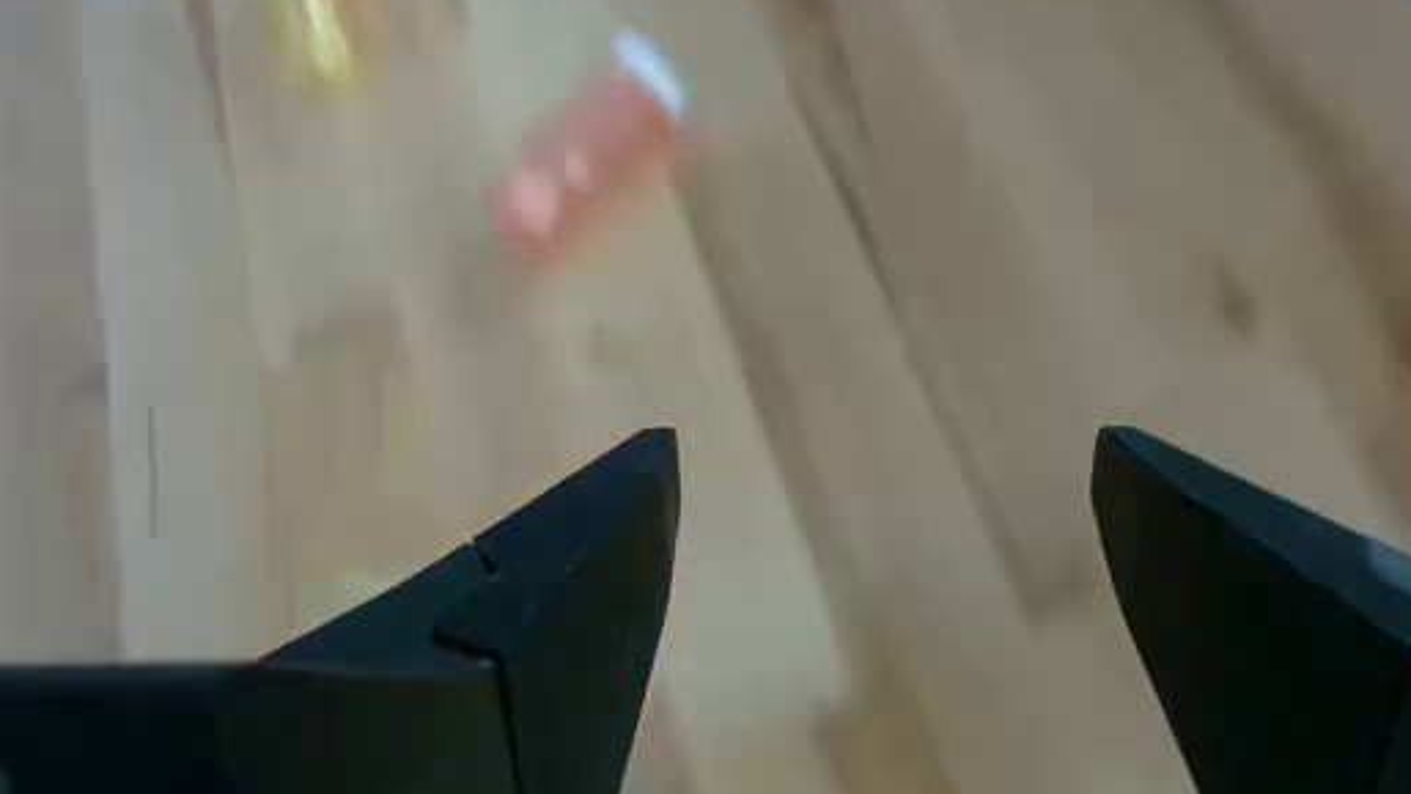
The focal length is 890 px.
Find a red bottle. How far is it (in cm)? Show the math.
Position in the image: (586, 163)
Opposite edges: (515, 254), (672, 67)
Apparent span = sqrt((672 - 515)**2 + (254 - 67)**2) = 244 px
Real span ~ 7.0 cm
Depth = focal length * real span / apparent span = 890 * 7.0 / 244 = 25.5 cm
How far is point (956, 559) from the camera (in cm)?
21.3
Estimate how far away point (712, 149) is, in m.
0.26
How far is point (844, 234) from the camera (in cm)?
24.7
